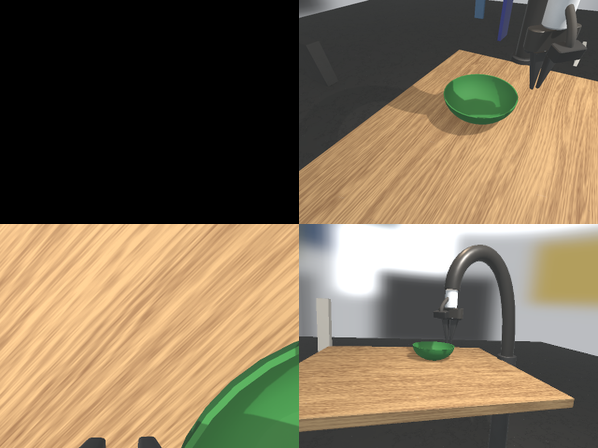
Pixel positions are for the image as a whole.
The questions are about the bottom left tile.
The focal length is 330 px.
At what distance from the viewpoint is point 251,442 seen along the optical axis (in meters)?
0.198

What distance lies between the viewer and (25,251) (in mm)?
187

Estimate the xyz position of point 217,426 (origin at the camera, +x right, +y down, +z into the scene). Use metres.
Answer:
(0.037, 0.049, 0.180)

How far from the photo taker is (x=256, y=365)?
14.1cm

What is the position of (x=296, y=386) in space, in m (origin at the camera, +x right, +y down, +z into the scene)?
(0.084, 0.029, 0.189)

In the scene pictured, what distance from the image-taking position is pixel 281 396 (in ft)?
0.630

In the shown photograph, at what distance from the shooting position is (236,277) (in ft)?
0.619

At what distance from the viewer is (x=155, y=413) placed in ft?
0.657

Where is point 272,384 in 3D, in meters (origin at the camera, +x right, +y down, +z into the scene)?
(0.068, 0.027, 0.183)

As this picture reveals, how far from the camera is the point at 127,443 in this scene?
0.666 ft

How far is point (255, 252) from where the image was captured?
187 mm

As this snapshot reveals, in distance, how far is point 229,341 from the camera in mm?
194
